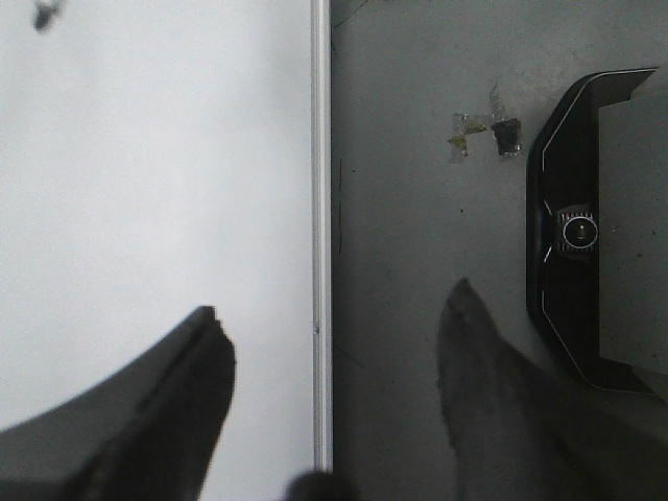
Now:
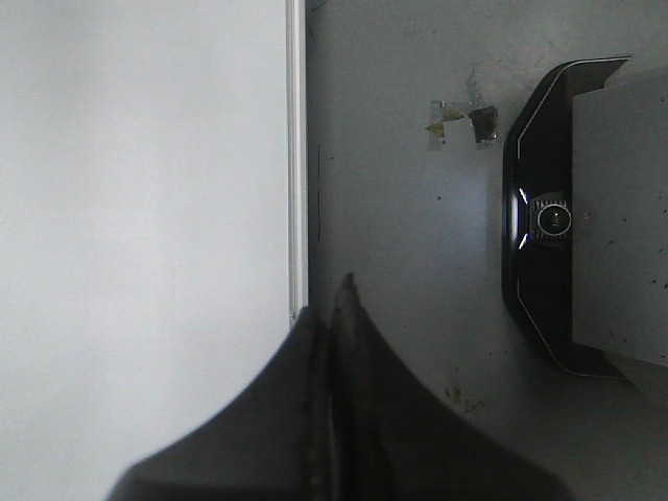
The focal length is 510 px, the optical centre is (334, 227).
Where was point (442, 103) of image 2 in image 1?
[464, 116]
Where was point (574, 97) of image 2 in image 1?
[600, 109]
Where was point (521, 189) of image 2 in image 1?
[546, 201]
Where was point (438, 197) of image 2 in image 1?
[461, 210]
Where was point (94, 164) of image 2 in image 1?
[127, 180]
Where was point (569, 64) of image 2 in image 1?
[594, 75]
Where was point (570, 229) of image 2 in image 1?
[596, 241]
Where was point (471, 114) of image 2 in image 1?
[493, 126]
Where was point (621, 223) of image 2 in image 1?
[649, 237]
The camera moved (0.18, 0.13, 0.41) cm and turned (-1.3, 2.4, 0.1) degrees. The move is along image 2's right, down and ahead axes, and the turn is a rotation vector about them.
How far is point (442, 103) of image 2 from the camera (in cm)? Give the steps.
In image 1: (464, 116)
Lens distortion: small
Without the rotation = (464, 116) rotated by (1.3, -2.4, -0.1) degrees = (442, 105)
Disparity in y = 105 - 103 = 2 px, too small to triangulate
Estimated depth: about 100.4 cm
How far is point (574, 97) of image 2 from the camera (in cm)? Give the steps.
In image 1: (600, 109)
Lens distortion: small
Without the rotation = (600, 109) rotated by (1.3, -2.4, -0.1) degrees = (575, 99)
Disparity in y = 99 - 97 = 2 px, too small to triangulate
Estimated depth: about 81.9 cm
